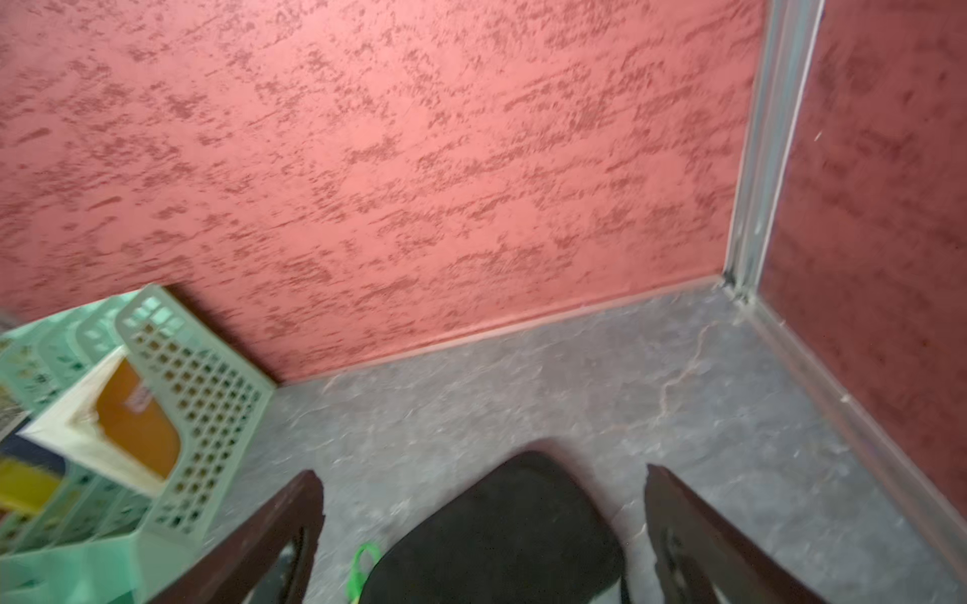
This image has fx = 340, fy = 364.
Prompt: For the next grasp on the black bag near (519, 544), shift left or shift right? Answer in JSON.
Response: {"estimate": "right"}

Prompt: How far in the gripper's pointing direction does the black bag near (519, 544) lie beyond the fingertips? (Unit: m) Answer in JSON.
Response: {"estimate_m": 0.143}

